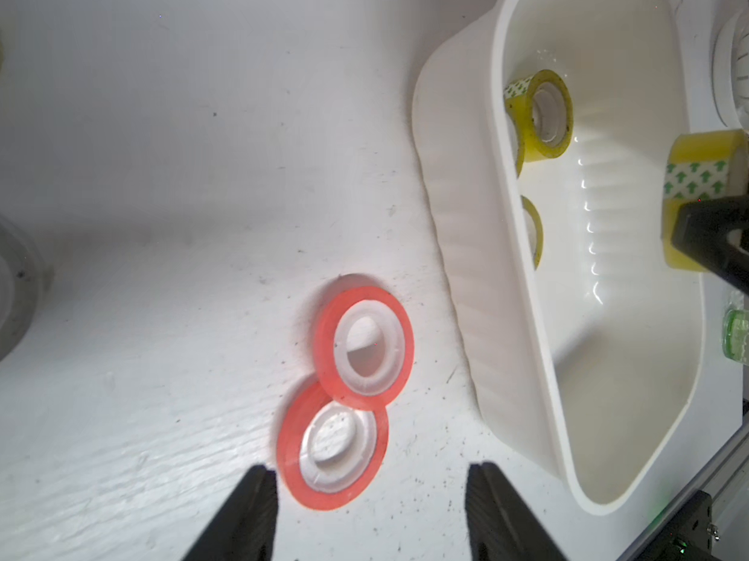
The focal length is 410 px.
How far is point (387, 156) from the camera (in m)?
0.200
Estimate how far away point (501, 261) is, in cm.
17.0
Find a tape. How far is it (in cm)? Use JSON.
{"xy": [536, 97], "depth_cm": 24.6}
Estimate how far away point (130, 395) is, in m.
0.143
